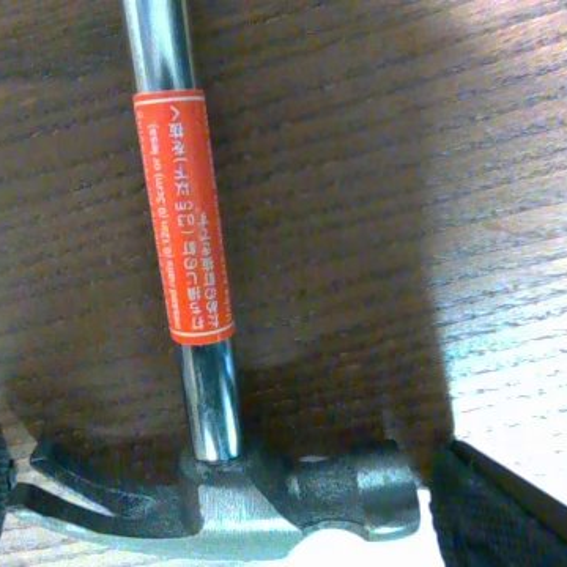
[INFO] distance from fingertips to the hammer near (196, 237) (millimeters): 46
